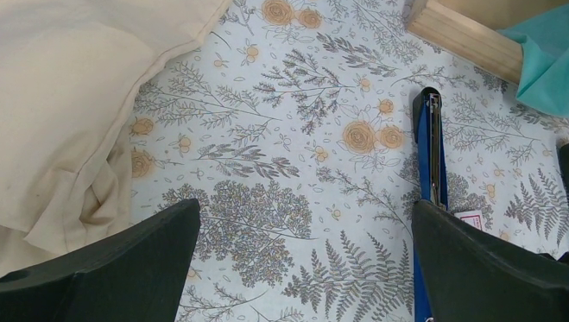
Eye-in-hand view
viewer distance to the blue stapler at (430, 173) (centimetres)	40.1
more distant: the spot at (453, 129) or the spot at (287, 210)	spot at (453, 129)
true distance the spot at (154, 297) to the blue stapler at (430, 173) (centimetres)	35.3
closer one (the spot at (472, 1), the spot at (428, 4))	spot at (428, 4)
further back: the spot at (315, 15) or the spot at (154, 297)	spot at (315, 15)
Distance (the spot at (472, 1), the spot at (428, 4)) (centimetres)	13.0
